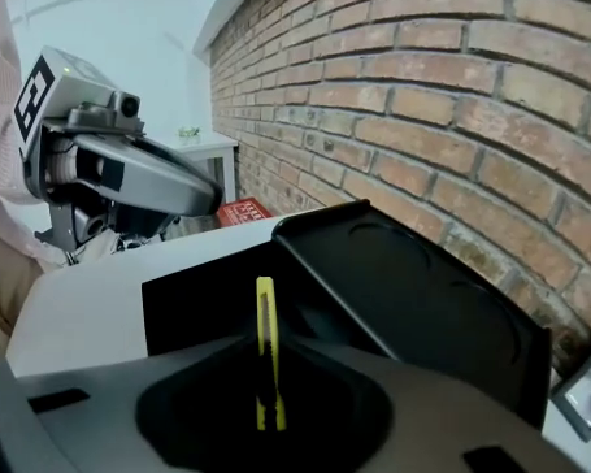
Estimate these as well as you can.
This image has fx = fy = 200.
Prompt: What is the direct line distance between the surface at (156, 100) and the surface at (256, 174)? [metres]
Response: Around 1.267 m

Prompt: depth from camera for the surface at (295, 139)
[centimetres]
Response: Around 55.1 cm

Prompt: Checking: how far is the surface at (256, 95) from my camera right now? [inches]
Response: Around 27.0 in

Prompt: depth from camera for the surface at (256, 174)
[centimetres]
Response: Around 85.0 cm

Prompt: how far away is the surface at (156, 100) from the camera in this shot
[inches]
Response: Around 45.6 in

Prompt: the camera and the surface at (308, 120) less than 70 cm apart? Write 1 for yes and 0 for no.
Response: 1

